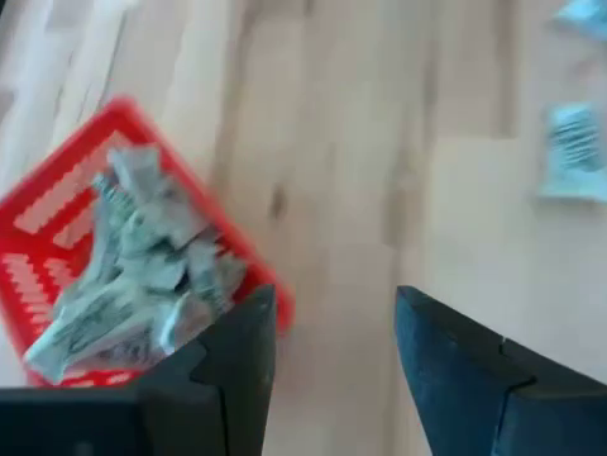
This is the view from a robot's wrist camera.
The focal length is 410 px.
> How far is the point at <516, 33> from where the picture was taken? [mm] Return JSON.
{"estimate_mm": 235}
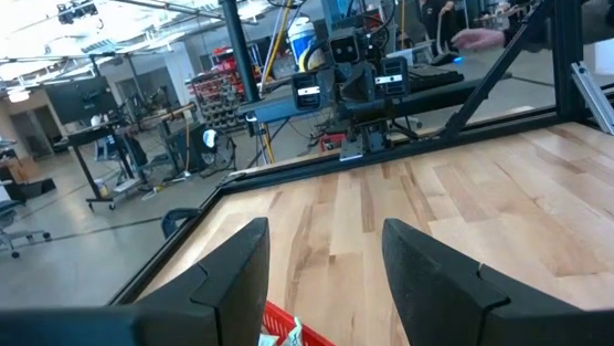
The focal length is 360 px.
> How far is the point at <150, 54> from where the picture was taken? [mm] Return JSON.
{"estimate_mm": 4087}
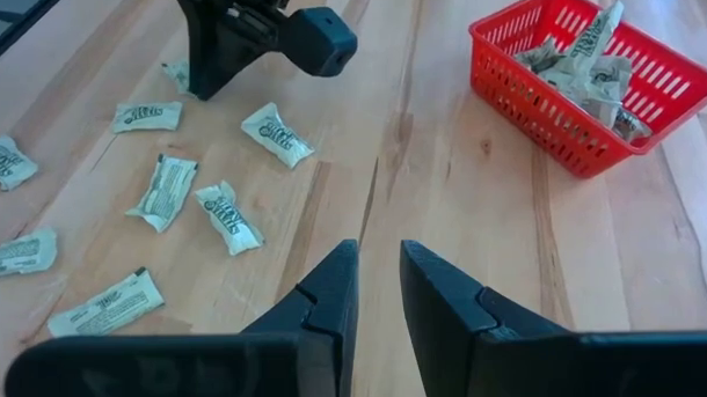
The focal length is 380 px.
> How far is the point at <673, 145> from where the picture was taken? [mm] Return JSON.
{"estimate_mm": 307}
